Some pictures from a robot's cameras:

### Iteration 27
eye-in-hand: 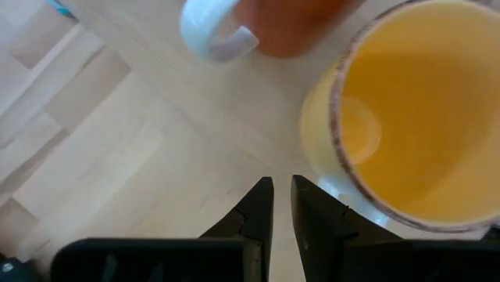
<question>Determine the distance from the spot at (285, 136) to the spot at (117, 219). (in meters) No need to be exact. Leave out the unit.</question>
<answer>0.26</answer>

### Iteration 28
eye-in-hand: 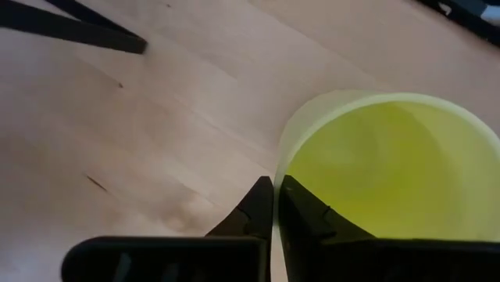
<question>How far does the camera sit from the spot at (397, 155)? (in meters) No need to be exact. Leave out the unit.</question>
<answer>0.15</answer>
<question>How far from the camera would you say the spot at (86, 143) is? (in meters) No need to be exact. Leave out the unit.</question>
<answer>0.21</answer>
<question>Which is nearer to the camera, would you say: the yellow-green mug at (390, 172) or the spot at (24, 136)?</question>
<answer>yellow-green mug at (390, 172)</answer>

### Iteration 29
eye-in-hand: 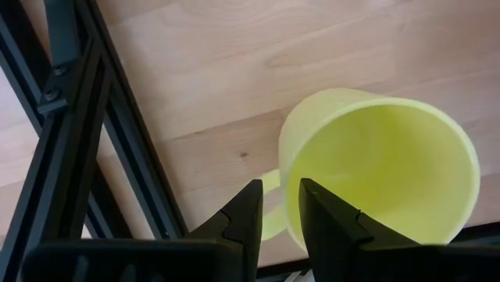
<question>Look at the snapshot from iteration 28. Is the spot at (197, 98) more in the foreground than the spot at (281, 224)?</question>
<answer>no</answer>
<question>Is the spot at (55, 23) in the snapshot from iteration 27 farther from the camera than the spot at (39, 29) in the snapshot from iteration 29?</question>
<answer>yes</answer>
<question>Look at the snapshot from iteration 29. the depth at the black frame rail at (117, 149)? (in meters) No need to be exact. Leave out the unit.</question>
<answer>0.20</answer>
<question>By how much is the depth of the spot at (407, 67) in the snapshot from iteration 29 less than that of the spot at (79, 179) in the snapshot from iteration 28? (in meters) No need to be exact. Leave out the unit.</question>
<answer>0.04</answer>
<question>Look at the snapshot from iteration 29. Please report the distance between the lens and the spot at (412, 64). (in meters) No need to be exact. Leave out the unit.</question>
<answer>0.18</answer>
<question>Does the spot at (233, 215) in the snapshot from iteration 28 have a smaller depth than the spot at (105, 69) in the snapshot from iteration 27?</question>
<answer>yes</answer>
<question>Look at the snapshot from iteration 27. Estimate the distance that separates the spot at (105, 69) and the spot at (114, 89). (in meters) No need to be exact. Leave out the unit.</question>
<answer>0.03</answer>
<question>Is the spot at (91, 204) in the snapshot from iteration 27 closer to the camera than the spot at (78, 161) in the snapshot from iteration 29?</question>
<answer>no</answer>
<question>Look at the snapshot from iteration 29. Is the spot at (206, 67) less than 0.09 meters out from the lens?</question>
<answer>no</answer>
